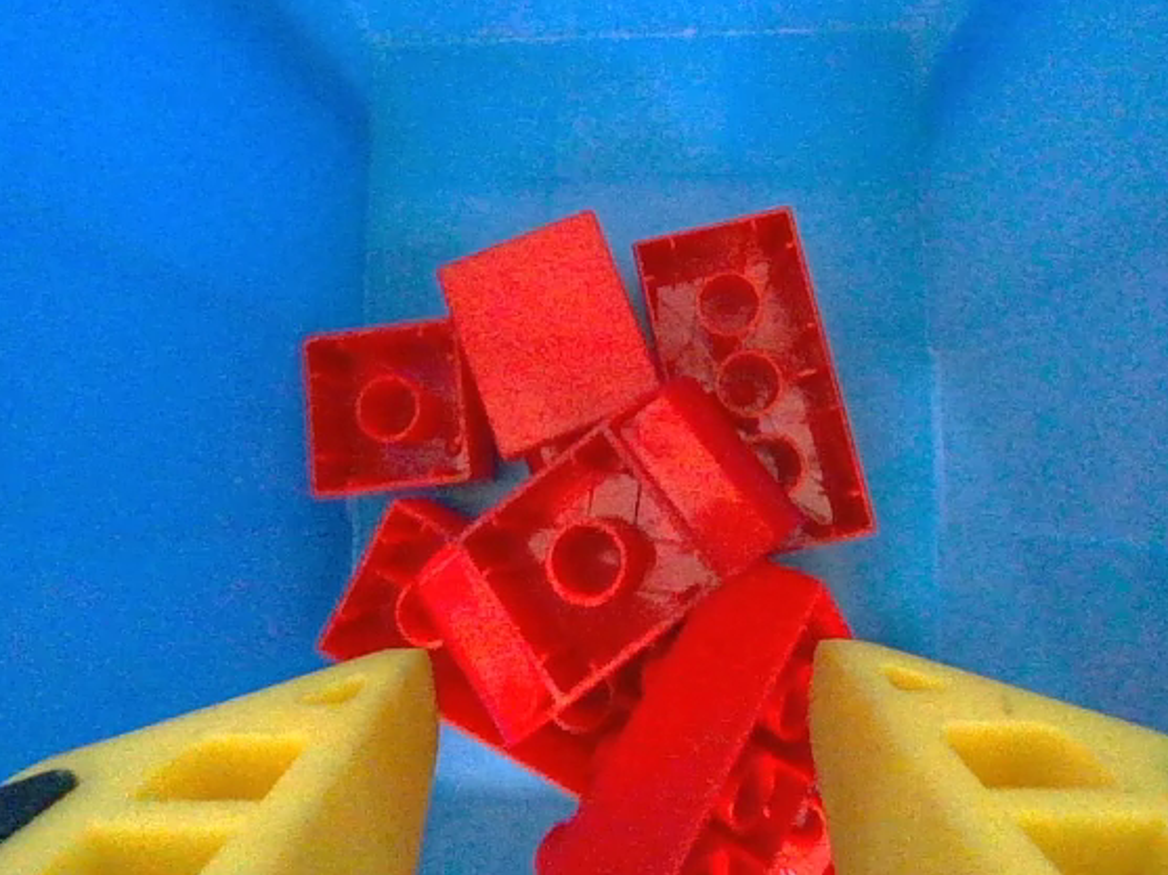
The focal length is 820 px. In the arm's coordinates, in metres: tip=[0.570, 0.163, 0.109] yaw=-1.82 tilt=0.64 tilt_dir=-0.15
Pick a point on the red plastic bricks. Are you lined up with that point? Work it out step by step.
Red plastic bricks: at (573, 502)
Spot straight below the gripper: (641, 645)
Error right in the image ≈ -0.010 m
Error up in the image ≈ 0.022 m
Image right, in the arm's axes = (cos(yaw), sin(yaw)) = (cos(-1.82), sin(-1.82)) = (-0.247, -0.969)
Image up, in the arm's axes = (-sin(yaw), cos(yaw)) = (0.969, -0.247)
Move = error right × image right + error up × image up = -0.010 × (-0.247, -0.969) + 0.022 × (0.969, -0.247) = (0.024, 0.004) m
Target = tip + move = (0.570, 0.163) + (0.024, 0.004) = (0.594, 0.167) m
Length of the move = √(0.024² + 0.004²) = 0.024 m
Lined up (within 0.02 m)? 0.024 ≥ 0.02, so no
